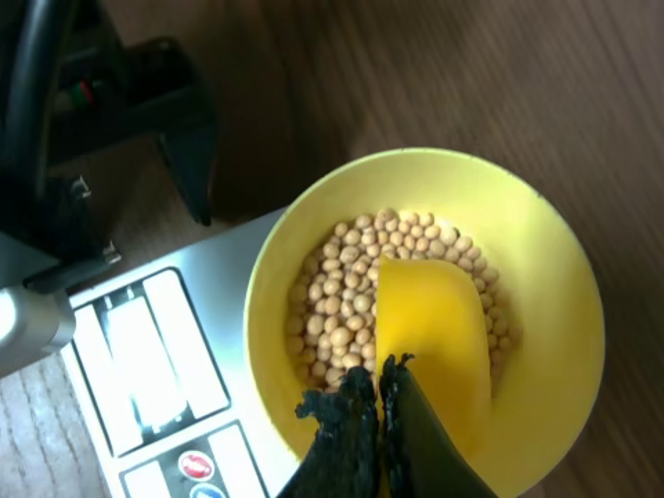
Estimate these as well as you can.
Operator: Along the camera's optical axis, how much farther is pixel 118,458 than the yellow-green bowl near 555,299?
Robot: 3.5 centimetres.
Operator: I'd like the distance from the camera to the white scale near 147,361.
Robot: 20.1 centimetres.
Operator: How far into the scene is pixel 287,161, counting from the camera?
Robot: 23.9 centimetres.
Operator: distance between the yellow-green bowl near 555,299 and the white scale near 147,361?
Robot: 17.0 centimetres.
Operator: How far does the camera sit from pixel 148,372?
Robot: 20.0 centimetres.
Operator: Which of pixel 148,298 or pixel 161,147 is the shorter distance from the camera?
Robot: Pixel 161,147.
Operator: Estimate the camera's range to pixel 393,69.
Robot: 25.0 centimetres.
